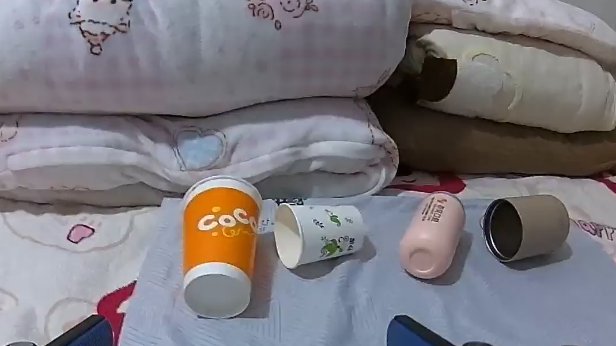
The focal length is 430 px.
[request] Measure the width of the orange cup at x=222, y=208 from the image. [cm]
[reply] That'd be about 7 cm.
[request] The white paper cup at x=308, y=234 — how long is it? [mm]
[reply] Roughly 97 mm at its longest.
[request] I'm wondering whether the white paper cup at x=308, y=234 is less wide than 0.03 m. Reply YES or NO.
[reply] NO.
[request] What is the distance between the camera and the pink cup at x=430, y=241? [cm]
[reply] The camera is 40 cm from the pink cup at x=430, y=241.
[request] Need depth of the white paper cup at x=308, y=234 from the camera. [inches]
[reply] It's about 16 in away.
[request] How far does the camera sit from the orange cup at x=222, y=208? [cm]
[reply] Estimated at 42 cm.
